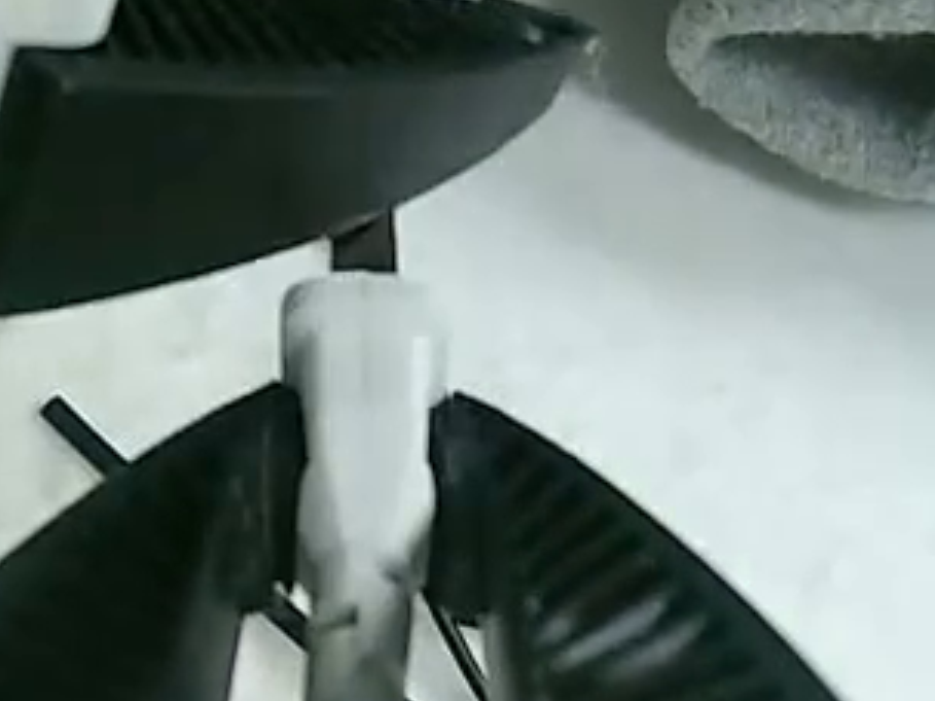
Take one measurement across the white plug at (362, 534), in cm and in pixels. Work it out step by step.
Real size ≈ 1.1 cm
Edges: (297, 534), (430, 534)
Size in pixels = 430 - 297 = 133 px
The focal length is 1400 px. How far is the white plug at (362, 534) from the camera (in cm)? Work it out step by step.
Depth = focal length × real size / size in pixels = 1400 × 1.1 / 133 = 11.6 cm
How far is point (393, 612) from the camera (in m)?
0.12
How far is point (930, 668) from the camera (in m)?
0.31
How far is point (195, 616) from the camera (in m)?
0.10
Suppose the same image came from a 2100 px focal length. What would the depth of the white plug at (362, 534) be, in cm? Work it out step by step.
Depth = focal length × real size / size in pixels = 2100 × 1.1 / 133 = 17.4 cm
